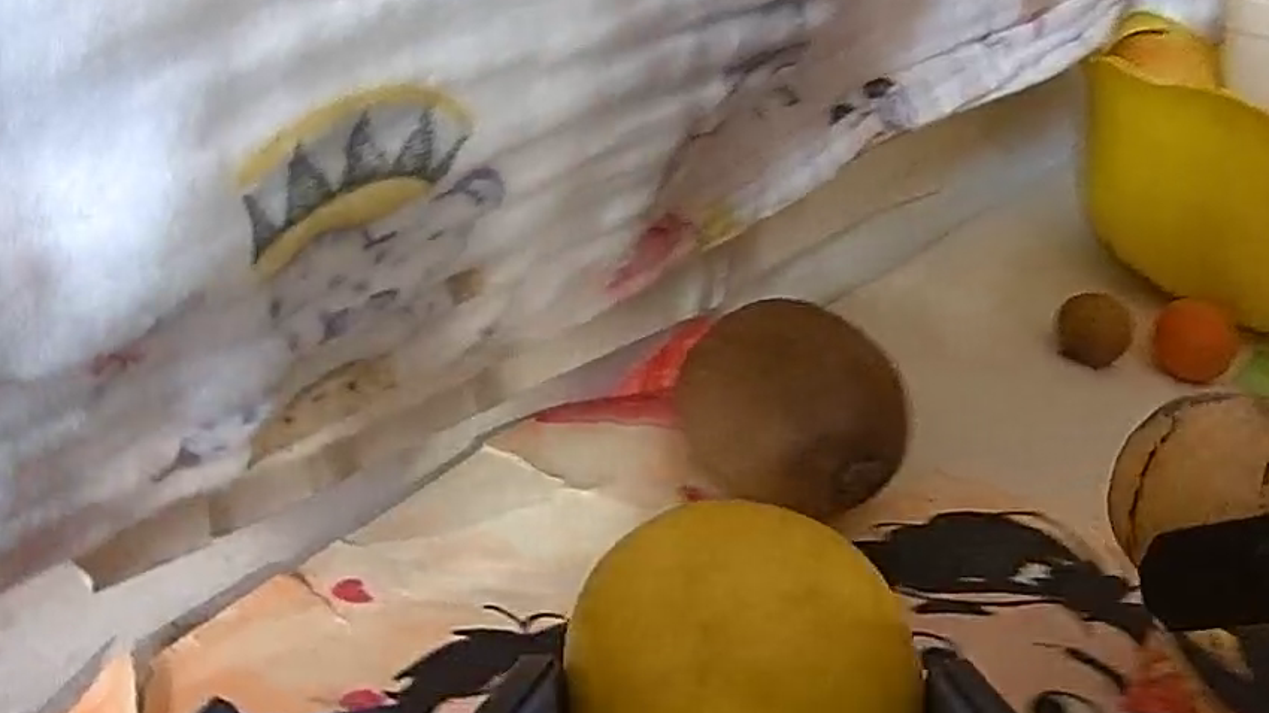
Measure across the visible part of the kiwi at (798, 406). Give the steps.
True span ≈ 5.9 cm
Edges: (679, 375), (908, 436)
Apparent span = √((908 − 679)² + (436 − 375)²) = 237 px
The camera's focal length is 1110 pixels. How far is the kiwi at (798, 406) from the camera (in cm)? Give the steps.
Depth = focal length × true span / apparent span = 1110 × 5.9 / 237 = 27.6 cm
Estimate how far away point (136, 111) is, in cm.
9.2
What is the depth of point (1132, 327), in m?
0.392
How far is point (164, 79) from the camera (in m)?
0.093
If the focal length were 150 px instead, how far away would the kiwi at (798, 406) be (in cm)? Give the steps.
Depth = focal length × true span / apparent span = 150 × 5.9 / 237 = 3.7 cm
